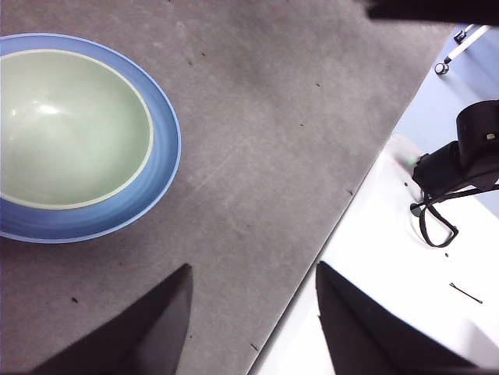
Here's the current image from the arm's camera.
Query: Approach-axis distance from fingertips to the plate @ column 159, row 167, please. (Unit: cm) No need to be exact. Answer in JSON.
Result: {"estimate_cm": 19}
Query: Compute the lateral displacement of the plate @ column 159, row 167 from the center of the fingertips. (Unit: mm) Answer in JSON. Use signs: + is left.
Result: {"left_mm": 86}
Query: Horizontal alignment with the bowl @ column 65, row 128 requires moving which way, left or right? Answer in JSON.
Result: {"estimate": "left"}
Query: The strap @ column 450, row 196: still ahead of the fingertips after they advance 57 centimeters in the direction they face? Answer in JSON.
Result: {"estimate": false}
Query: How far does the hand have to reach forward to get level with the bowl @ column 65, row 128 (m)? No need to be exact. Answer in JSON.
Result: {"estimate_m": 0.21}
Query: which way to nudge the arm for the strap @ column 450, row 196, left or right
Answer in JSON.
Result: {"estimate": "right"}
